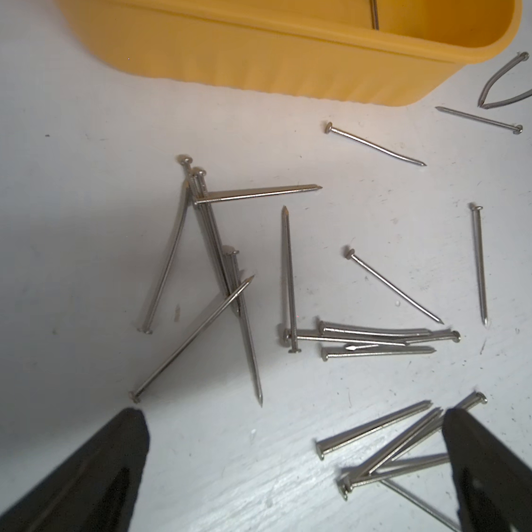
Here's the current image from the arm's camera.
(1) Need the left-right offset of the shallow yellow plastic storage box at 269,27 wrt the fingertips. Give it in centimetres.
Solution: 1.2 centimeters to the left
(2) What vertical correction in the tool frame aligns the tool tip with the shallow yellow plastic storage box?
A: 10.2 centimeters up B: 10.2 centimeters down
Solution: A
(3) distance from fingertips to the nail at 351,254?
A: 10.6 centimeters B: 23.0 centimeters
Solution: A
(4) Range to the shallow yellow plastic storage box?
A: 25.2 centimeters B: 13.0 centimeters C: 6.7 centimeters D: 48.8 centimeters
Solution: B
